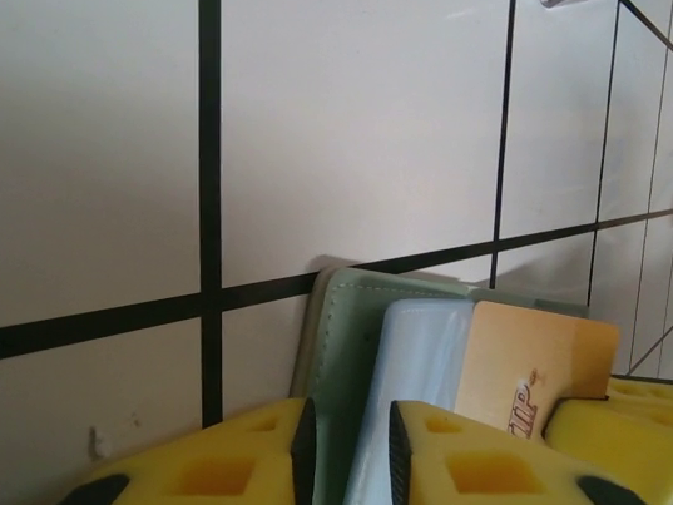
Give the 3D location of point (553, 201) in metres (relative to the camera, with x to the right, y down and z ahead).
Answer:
(0.080, -0.019, 0.181)

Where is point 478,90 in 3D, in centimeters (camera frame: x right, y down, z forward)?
(3.8, -4.4, 13.3)

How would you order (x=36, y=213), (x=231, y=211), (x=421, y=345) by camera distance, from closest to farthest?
1. (x=36, y=213)
2. (x=231, y=211)
3. (x=421, y=345)

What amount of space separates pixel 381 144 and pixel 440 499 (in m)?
0.071

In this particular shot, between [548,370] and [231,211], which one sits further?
[548,370]

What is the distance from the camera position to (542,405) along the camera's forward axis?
151 mm

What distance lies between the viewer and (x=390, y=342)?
9.5cm

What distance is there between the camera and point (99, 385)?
7.0cm

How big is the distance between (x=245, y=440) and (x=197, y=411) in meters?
0.012

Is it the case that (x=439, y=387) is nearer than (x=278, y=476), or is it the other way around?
(x=278, y=476)

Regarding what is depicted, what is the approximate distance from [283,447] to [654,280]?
13.60 inches

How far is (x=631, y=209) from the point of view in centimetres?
26.4

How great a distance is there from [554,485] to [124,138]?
0.072m

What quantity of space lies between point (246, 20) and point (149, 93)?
21 millimetres

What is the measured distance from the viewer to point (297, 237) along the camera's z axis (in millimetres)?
93

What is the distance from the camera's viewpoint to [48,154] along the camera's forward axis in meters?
0.061

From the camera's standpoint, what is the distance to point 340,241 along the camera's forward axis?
0.333ft

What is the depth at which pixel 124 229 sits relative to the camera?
0.229 ft

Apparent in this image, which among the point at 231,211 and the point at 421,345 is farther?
the point at 421,345

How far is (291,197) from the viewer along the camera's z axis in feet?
0.298

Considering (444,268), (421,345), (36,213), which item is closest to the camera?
(36,213)

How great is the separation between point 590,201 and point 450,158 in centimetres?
11.9

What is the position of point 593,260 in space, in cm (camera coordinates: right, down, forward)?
(11.9, 0.3, 22.6)
